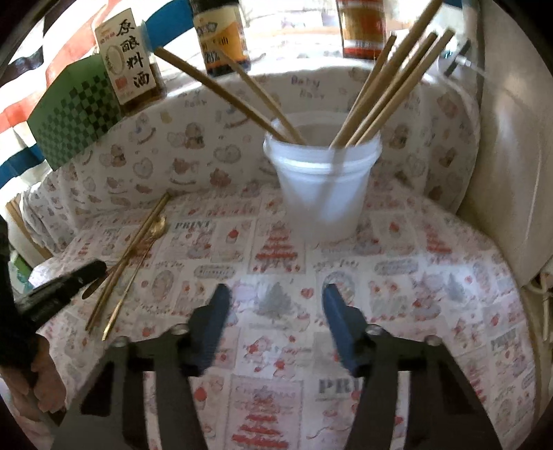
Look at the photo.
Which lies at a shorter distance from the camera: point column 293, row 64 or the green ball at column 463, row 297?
Not visible
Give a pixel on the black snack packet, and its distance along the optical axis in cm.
Black snack packet not found
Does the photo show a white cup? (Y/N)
Y
